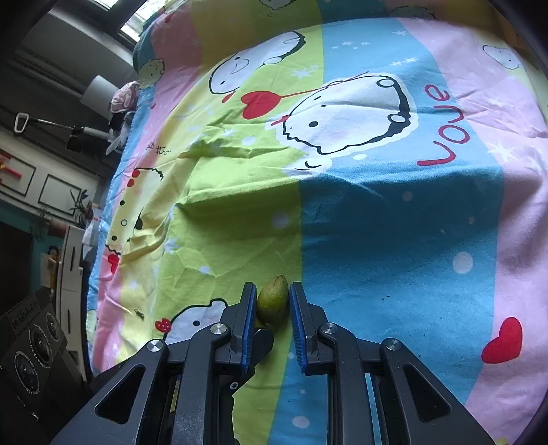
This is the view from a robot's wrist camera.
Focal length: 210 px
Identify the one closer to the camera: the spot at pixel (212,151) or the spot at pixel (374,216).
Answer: The spot at pixel (374,216)
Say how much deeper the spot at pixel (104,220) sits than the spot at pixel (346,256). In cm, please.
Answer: 19.0 cm
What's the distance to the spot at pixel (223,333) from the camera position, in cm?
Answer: 7.6 cm
